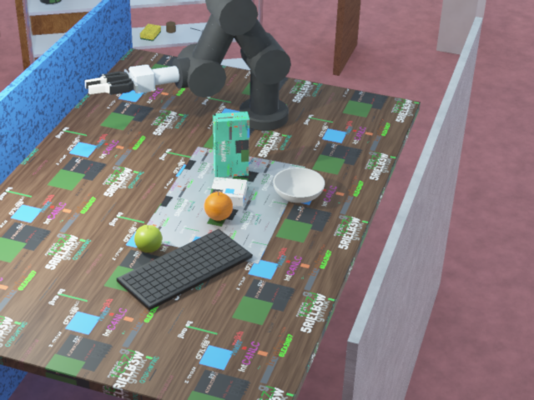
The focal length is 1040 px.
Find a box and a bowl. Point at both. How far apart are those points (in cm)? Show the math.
Box: at (231, 144), depth: about 271.3 cm
Bowl: at (299, 184), depth: about 274.0 cm
Difference in the image plane: about 20.5 cm
Depth difference = 274.0 - 271.3 = 2.7 cm
Straight-line distance = sqrt(difference in the image plane^2 + depth difference^2) = sqrt(20.5^2 + 2.7^2) = 20.7 cm
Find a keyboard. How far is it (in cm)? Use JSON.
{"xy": [183, 268], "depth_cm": 243.2}
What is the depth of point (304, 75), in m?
4.626
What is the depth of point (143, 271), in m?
2.421
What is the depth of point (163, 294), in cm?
235.9
